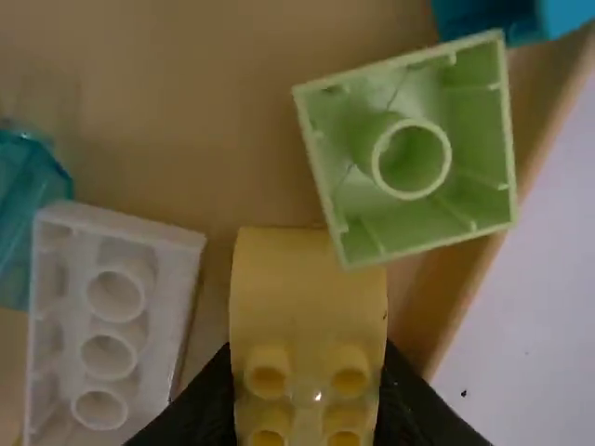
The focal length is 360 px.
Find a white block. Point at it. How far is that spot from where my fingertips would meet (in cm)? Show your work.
Where the fingertips would meet: pixel (307, 358), depth: about 9.5 cm
White block: pixel (111, 321), depth: about 8.0 cm
Forward = object depth - fingertip depth = 8.0 - 9.5 = -1.5 cm
Right of the fingertips: about -4.3 cm
Down from the fingertips: about -1.4 cm
Total distance = sqrt(forward^2 + right^2 + down^2) = sqrt((-1.5)^2 + (-4.3)^2 + (-1.4)^2) = 4.8 cm
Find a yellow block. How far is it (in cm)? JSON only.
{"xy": [309, 289], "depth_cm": 7.1}
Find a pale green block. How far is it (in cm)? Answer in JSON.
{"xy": [409, 149], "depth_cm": 6.4}
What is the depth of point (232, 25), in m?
0.072
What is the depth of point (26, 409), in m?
0.085
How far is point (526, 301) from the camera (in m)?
0.098
